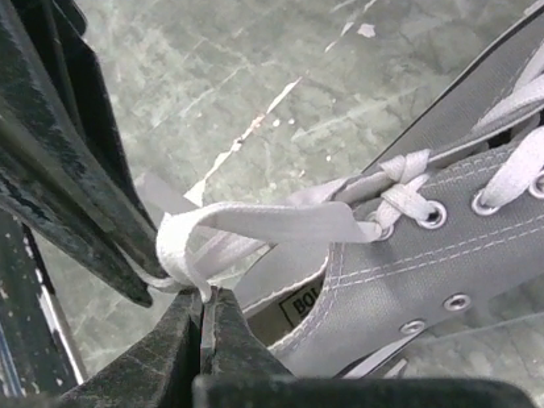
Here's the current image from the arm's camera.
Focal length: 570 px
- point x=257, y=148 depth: 29.3 cm
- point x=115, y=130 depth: 15.7 cm
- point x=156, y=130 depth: 33.5 cm
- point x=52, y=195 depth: 11.8 cm
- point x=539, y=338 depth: 21.2 cm
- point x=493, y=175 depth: 16.9 cm
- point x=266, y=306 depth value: 21.6 cm
